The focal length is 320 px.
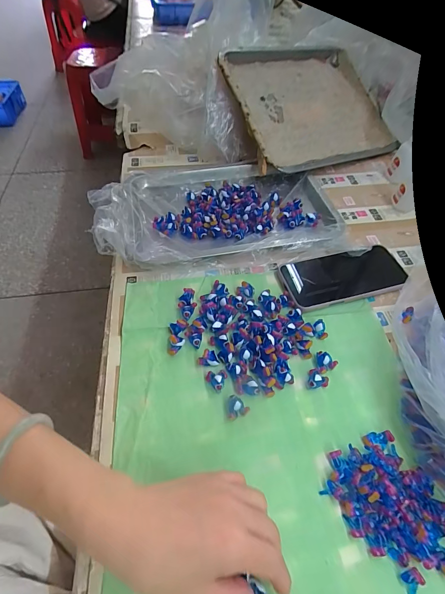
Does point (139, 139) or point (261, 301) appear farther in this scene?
point (139, 139)

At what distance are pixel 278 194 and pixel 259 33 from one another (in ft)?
1.201

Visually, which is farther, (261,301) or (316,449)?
(261,301)

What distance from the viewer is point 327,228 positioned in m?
0.452

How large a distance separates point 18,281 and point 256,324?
55.12 inches

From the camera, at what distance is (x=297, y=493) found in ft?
0.893

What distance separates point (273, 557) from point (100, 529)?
11.0 cm

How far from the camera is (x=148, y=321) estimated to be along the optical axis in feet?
1.210

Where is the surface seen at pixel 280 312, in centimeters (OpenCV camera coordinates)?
(7.0, 1.8, 38.3)

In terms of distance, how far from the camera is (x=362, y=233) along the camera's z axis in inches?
19.03

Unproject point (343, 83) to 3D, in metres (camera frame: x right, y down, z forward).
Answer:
(0.254, -0.447, 0.667)

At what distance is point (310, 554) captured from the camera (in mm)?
248

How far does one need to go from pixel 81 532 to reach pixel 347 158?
2.122 feet

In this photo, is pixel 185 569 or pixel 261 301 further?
pixel 261 301

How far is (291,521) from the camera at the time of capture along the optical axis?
261mm

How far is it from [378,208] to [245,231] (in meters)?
0.238

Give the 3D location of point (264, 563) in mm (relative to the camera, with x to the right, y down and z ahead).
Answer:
(26, 165, 196)

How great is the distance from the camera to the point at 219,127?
0.543 metres

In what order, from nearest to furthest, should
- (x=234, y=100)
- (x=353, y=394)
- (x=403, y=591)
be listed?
(x=403, y=591)
(x=353, y=394)
(x=234, y=100)

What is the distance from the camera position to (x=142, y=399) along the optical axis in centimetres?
31.4

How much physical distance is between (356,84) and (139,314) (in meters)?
0.675

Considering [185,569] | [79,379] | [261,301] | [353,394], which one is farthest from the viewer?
[79,379]

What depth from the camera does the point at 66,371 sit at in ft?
3.646
